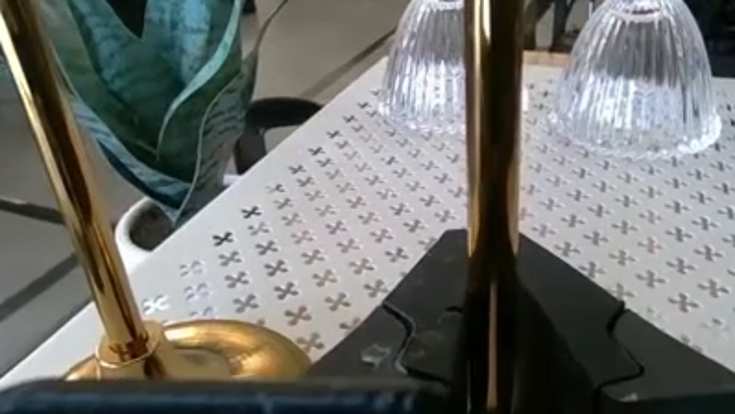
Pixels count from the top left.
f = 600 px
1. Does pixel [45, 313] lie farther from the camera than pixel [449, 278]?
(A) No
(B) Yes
B
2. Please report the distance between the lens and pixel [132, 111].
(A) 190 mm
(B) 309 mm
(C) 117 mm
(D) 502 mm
B
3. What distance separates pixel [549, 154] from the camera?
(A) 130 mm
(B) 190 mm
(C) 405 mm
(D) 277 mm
B
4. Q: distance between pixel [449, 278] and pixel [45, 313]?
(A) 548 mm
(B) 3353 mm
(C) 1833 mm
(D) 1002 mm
C
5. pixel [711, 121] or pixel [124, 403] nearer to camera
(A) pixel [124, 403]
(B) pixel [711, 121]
A
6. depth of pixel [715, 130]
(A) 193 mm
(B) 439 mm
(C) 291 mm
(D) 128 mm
A
